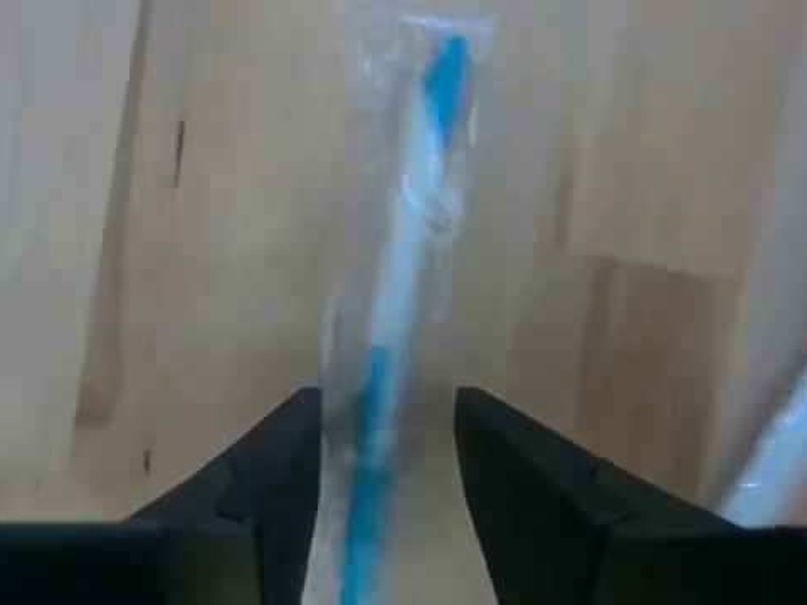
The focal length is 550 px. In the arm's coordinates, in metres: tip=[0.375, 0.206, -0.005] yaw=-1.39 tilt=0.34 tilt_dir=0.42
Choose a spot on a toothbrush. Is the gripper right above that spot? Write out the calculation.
Toothbrush: at (439, 98)
Going straight down, the gripper lands at: (398, 401)
Gap right in the image ≈ 0.009 m
Gap up in the image ≈ 0.060 m
Image right, in the arm's axes = (cos(yaw), sin(yaw)) = (cos(-1.39), sin(-1.39)) = (0.180, -0.984)
Image up, in the arm's axes = (-sin(yaw), cos(yaw)) = (0.984, 0.180)
Move = gap right × image right + gap up × image up = 0.009 × (0.180, -0.984) + 0.060 × (0.984, 0.180) = (0.061, 0.002) m
Target = tip + move = (0.375, 0.206) + (0.061, 0.002) = (0.436, 0.208) m
Distance to move = √(0.061² + 0.002²) = 0.061 m
Lined up (within 0.02 m)? 0.061 ≥ 0.02, so no
